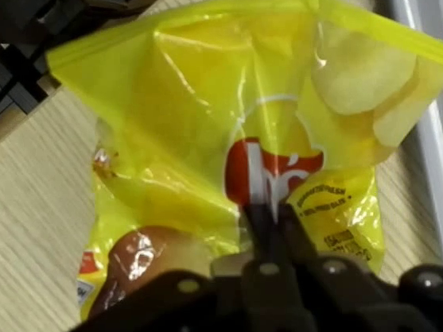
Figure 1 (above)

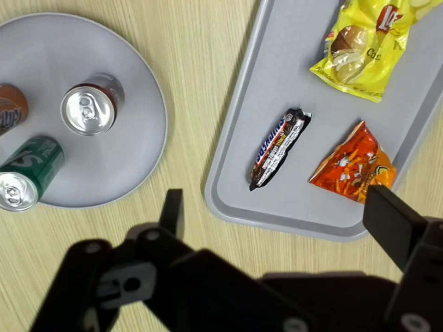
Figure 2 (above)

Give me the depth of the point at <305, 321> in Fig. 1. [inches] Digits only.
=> 3.9
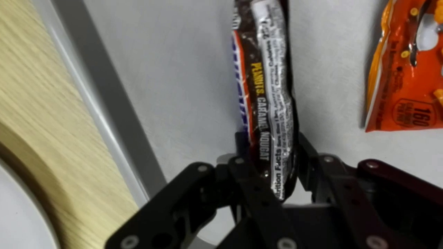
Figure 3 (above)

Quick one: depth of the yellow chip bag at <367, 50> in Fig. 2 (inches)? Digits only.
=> 17.0
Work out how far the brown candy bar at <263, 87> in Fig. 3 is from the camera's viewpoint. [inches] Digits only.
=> 5.2
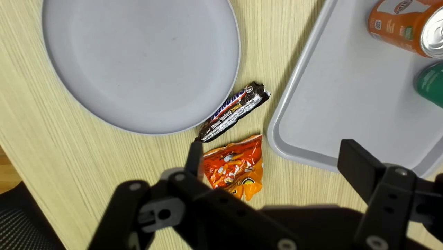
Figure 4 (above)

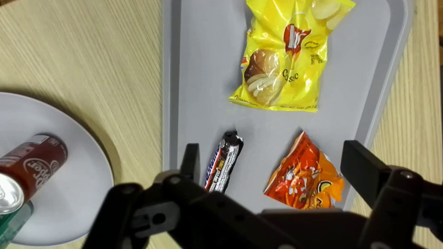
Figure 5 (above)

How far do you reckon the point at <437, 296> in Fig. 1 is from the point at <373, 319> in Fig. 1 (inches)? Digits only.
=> 1.0
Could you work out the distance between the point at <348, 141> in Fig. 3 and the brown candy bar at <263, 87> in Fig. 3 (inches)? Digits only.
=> 3.1
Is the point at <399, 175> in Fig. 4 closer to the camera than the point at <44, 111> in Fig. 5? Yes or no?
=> Yes.
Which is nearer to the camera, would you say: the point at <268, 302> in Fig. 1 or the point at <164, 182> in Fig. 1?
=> point at <268, 302> in Fig. 1
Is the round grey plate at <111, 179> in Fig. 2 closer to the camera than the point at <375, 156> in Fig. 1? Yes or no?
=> No.
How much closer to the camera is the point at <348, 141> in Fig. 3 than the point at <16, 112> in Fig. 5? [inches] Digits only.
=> 7.5
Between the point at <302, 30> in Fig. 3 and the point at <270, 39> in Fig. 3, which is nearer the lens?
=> point at <270, 39> in Fig. 3
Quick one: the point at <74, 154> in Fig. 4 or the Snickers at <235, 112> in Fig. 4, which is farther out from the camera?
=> point at <74, 154> in Fig. 4
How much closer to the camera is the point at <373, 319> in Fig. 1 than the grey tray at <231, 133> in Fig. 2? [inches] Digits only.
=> 15.1
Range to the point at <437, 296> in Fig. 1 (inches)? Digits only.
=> 4.7
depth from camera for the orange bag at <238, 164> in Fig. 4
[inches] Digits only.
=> 15.8
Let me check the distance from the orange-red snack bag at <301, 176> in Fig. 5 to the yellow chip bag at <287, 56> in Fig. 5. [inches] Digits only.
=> 6.7
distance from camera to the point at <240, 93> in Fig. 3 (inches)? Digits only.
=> 5.5
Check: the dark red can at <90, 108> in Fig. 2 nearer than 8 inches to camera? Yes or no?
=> No.
